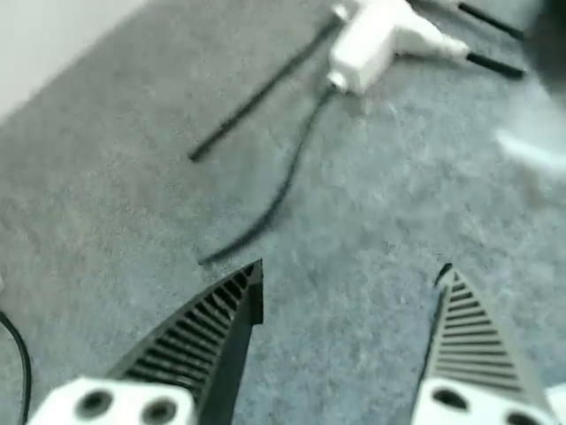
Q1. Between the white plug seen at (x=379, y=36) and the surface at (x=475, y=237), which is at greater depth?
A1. the white plug seen at (x=379, y=36)

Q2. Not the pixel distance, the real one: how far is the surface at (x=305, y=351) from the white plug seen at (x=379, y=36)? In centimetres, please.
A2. about 16.1 centimetres

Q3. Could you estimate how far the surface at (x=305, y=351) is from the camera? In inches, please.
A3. about 7.3 inches

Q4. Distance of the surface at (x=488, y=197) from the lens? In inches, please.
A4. about 7.1 inches

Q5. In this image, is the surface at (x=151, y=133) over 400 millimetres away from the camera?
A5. nope

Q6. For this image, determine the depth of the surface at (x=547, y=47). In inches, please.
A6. about 7.7 inches

